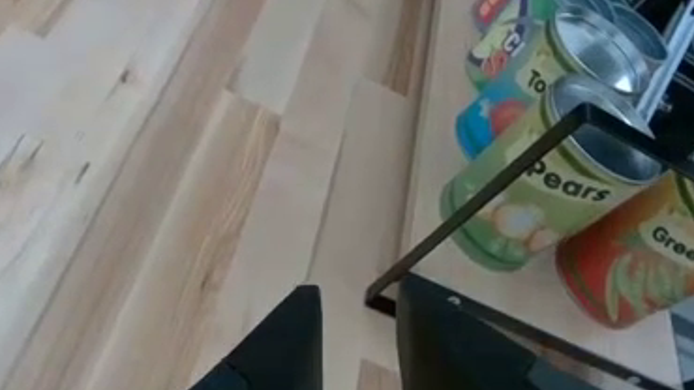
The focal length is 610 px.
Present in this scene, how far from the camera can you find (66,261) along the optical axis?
293 millimetres

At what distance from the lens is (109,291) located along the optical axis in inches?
11.61

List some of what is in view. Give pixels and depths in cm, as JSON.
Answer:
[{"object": "orange tin", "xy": [653, 254], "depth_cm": 34.4}]

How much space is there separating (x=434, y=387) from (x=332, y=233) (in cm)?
29.9

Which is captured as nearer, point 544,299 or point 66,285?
point 66,285

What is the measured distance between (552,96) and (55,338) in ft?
0.87

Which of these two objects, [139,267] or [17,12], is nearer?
[139,267]

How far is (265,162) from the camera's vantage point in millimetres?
387

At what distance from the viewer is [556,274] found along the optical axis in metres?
0.39

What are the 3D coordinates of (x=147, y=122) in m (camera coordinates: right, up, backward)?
(-0.121, 0.044, -0.360)

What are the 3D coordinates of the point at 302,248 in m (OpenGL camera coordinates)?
(-0.027, -0.032, -0.364)

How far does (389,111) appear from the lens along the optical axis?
47.0 centimetres

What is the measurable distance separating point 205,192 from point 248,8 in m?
0.18

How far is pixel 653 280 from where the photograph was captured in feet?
1.15

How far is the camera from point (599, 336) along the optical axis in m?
0.38

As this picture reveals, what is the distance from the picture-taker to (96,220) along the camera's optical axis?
31.1 cm

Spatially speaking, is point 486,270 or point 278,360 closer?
point 278,360

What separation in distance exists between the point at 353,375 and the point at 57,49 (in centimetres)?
26.2
